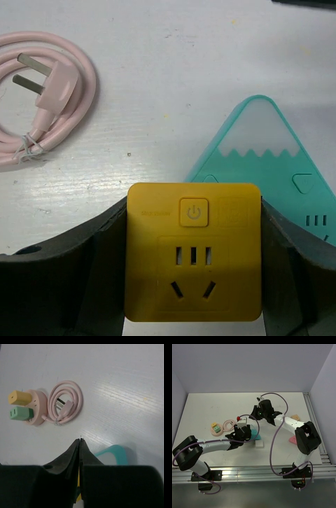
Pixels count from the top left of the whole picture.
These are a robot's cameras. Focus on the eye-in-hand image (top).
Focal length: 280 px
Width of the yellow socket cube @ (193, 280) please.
About 5.7cm

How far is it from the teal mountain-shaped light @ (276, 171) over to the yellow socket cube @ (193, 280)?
About 9.8cm

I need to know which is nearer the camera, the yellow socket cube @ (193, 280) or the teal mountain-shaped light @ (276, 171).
The yellow socket cube

